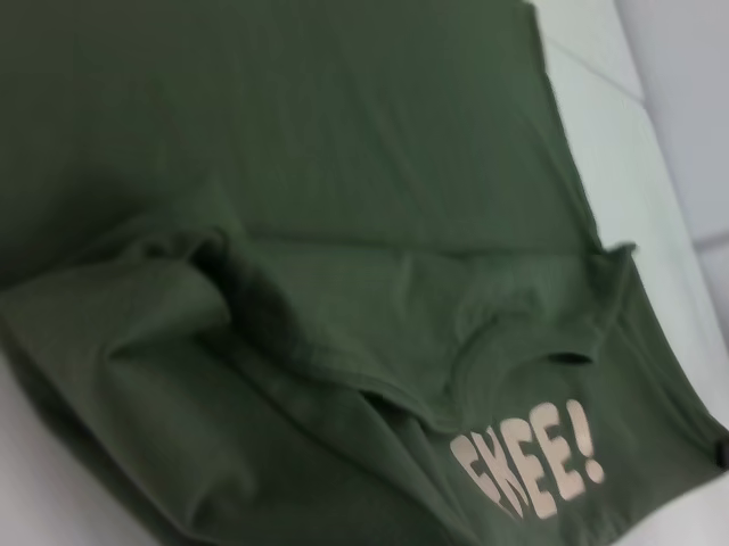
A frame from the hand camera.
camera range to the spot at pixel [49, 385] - 20.2 cm.
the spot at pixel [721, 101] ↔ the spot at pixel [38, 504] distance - 91.0 cm.
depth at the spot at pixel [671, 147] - 90.0 cm.
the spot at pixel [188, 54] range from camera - 28.0 cm.
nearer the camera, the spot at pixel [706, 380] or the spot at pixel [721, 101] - The spot at pixel [706, 380].
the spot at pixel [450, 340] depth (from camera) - 36.9 cm.
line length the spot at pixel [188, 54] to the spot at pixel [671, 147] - 78.3 cm.
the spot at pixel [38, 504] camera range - 19.0 cm.
